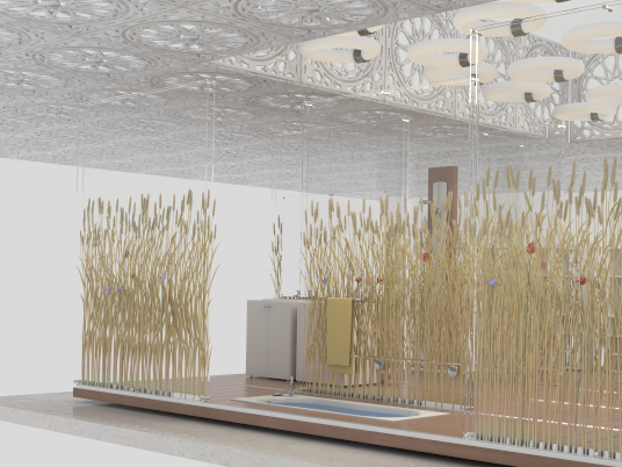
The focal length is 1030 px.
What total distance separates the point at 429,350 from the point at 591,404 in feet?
7.84

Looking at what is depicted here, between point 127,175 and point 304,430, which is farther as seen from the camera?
point 127,175

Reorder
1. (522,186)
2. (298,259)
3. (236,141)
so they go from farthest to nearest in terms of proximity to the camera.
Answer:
(236,141) > (298,259) > (522,186)

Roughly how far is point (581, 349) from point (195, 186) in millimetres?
3603

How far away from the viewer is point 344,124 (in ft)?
29.5

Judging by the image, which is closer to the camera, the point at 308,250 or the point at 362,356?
the point at 362,356

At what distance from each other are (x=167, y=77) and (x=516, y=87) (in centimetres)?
380

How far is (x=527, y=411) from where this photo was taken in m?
6.23

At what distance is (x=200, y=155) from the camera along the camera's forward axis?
8358mm

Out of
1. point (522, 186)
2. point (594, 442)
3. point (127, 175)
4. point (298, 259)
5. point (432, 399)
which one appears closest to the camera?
point (594, 442)

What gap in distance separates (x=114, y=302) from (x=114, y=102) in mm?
1784

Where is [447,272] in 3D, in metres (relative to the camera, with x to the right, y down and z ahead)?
(1.07, 0.31, 8.19)

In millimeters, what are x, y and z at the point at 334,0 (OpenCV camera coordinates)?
(151, -1504, 6759)

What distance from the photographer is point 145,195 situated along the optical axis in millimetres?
8818

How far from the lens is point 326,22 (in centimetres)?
728

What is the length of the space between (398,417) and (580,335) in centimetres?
190

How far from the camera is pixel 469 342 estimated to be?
6.54 meters

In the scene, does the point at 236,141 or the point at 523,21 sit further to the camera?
the point at 236,141

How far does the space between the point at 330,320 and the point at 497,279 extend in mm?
2677

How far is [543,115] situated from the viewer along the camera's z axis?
6.28 metres

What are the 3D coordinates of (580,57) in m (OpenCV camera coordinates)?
(1.57, -1.02, 6.13)

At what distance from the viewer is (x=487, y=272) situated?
6473 millimetres

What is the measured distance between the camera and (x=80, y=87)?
383 inches
